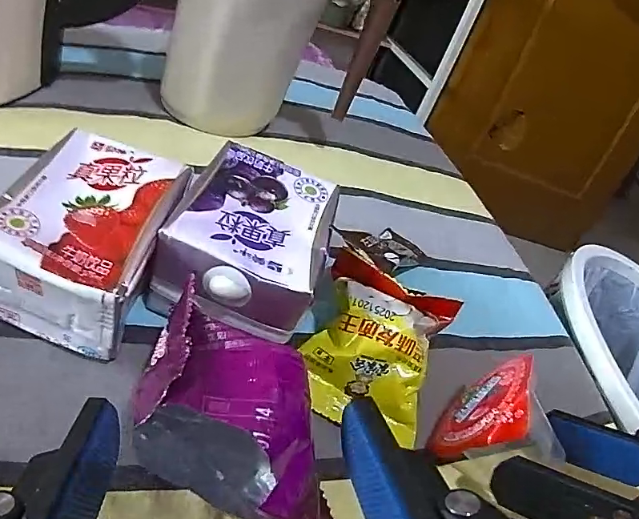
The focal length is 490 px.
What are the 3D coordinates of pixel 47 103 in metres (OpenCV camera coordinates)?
(-0.151, -0.091, 0.239)

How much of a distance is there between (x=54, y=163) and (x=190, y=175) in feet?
0.162

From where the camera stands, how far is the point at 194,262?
0.145m

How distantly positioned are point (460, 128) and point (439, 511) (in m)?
1.275

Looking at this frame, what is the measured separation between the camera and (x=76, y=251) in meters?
0.130

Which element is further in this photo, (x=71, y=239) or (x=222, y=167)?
(x=222, y=167)

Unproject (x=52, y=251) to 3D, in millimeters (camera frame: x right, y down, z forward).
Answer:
(-75, -3, 125)

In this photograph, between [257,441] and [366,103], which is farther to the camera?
[366,103]

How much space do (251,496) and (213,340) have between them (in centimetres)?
3.9

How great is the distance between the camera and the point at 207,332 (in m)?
0.120

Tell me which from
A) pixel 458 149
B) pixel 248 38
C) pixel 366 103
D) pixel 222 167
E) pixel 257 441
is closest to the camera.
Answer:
pixel 257 441

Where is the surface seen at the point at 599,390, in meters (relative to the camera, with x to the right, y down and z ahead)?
(0.172, 0.075, 0.255)

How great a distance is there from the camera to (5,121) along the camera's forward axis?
21.4 cm

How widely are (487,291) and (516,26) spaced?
3.518 ft

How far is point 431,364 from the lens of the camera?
20.1 cm

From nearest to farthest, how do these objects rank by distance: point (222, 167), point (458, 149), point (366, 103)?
point (222, 167) < point (366, 103) < point (458, 149)

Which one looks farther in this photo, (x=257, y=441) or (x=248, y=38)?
(x=248, y=38)

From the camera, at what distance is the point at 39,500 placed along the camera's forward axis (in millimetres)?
68

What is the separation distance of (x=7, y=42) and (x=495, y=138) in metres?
1.274

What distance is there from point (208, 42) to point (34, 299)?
0.169 metres

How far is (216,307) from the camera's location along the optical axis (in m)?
0.154

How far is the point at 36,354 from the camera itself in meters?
0.134

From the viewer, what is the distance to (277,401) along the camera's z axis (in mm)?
109
